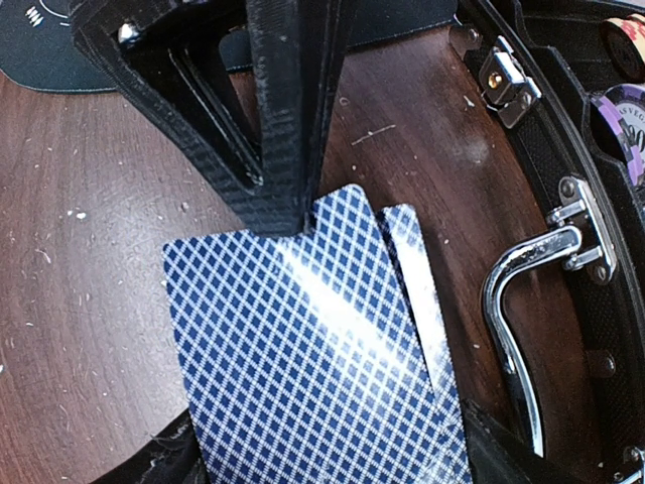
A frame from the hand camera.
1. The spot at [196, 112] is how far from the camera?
0.078 m.
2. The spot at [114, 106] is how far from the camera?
0.123 m.
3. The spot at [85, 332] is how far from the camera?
0.100 m.
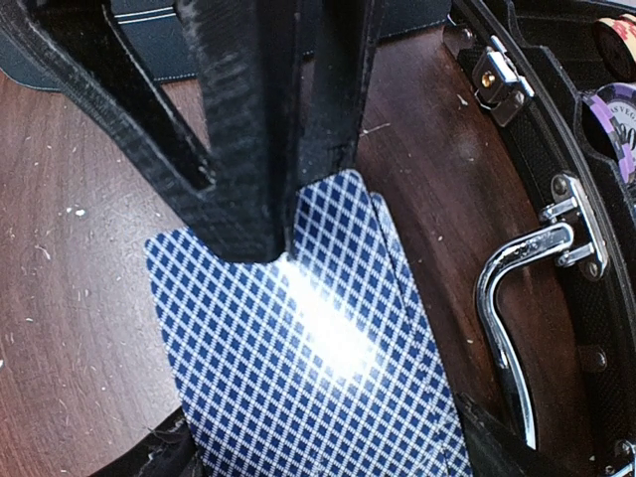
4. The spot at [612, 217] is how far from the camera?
0.076 m.
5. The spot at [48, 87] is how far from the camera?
0.125 m.
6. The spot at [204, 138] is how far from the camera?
0.118 m.
